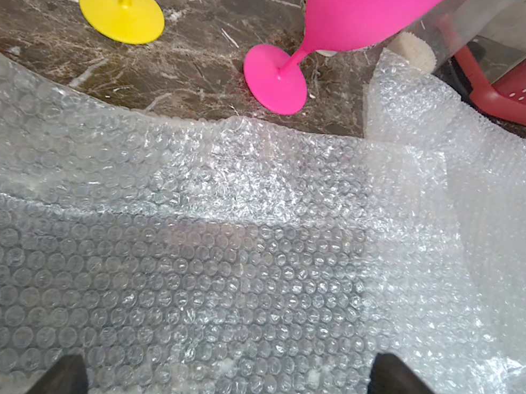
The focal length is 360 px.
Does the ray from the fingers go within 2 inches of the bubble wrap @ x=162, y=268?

no

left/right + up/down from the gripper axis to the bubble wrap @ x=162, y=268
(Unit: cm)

4.1 to the left and 6.7 down

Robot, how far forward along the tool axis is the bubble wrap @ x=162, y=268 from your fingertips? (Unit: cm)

11.6

